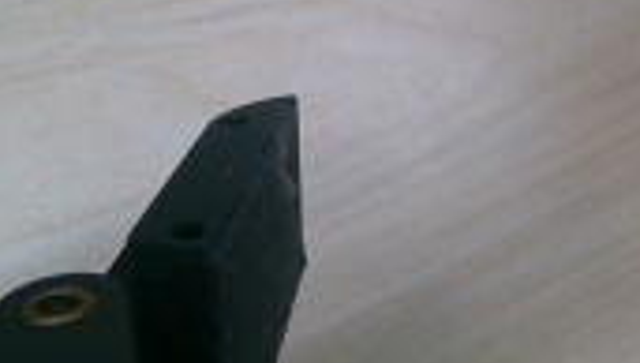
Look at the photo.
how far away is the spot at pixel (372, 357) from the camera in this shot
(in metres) 0.128 m from the camera.
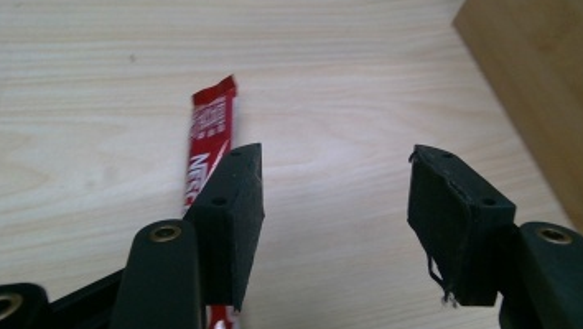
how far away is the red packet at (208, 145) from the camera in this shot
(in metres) 0.156 m from the camera.
